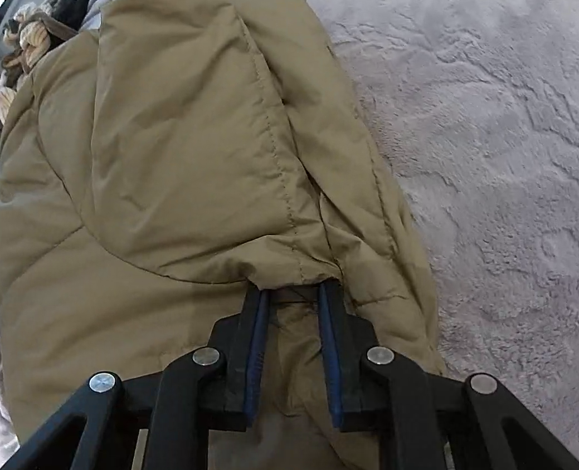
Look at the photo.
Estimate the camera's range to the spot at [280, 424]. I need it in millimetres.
106
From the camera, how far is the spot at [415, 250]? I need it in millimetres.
102
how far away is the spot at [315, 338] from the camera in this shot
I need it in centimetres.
10.9
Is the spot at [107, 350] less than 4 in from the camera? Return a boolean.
false
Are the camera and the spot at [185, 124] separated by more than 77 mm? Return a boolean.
true
